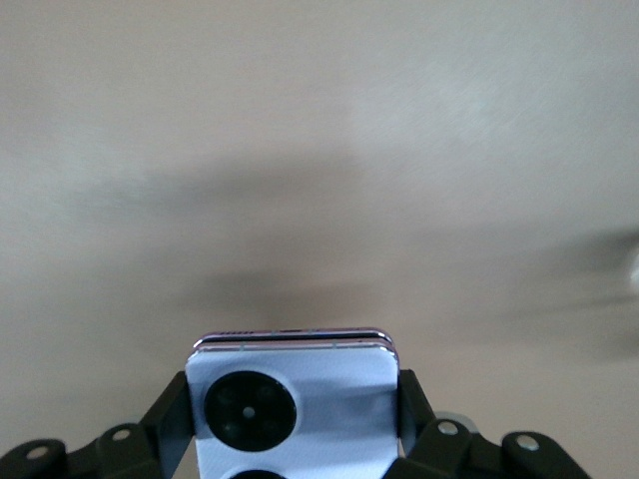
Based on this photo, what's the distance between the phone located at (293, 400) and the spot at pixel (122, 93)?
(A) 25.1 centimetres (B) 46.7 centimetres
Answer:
(A) 25.1 centimetres
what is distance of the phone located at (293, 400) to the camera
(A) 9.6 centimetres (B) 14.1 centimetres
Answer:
(B) 14.1 centimetres
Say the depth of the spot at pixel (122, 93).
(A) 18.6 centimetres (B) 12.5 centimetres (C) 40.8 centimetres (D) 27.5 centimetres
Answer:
(D) 27.5 centimetres
